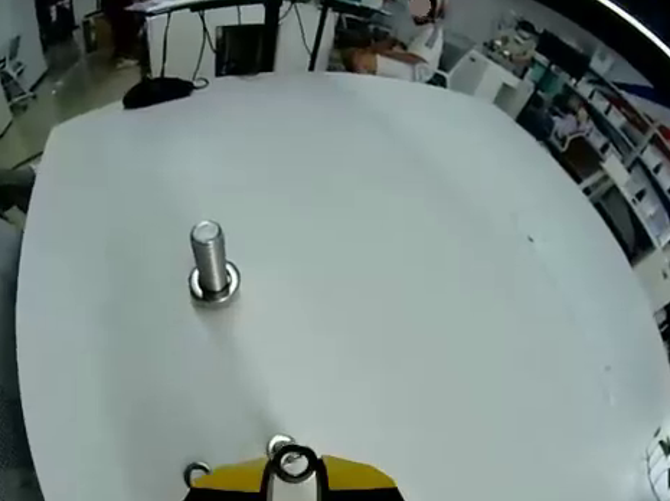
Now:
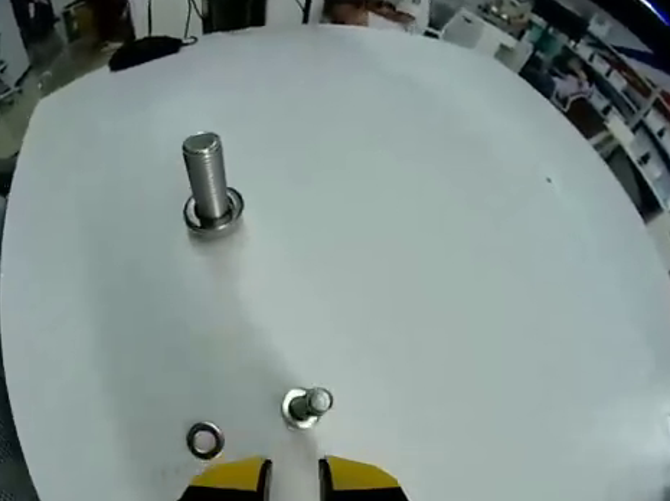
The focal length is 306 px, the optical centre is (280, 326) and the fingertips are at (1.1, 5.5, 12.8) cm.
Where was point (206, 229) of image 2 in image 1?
[208, 300]
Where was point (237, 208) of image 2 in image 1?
[235, 281]
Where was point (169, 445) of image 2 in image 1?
[167, 478]
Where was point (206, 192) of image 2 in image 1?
[209, 270]
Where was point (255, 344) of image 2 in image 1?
[250, 400]
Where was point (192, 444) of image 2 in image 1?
[188, 479]
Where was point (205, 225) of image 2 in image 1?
[207, 296]
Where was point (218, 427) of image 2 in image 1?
[211, 465]
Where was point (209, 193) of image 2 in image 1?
[211, 271]
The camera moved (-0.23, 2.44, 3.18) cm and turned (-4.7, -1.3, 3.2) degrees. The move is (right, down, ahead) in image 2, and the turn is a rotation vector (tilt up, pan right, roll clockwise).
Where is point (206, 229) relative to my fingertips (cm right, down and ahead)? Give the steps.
Same point in image 1: (208, 300)
Lens distortion: too large to triangulate
Estimated depth ~ 17.0 cm
Right of the camera ~ -4.3 cm
Down from the camera ~ -5.7 cm
Offset = (right, down, depth) - fingertips = (-4.3, -5.7, 17.0) - (1.1, 5.5, 12.8) = (-5.4, -11.2, 4.2) cm
Is that point where the fingertips would close? no
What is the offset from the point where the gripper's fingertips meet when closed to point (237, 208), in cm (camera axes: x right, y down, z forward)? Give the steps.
Same point in image 1: (235, 281)
Lens distortion: too large to triangulate
Estimated depth ~ 17.2 cm
Right of the camera ~ -2.6 cm
Down from the camera ~ -7.1 cm
Offset = (right, down, depth) - fingertips = (-2.6, -7.1, 17.2) - (1.1, 5.5, 12.8) = (-3.7, -12.6, 4.4) cm
Is that point where the fingertips would close? no
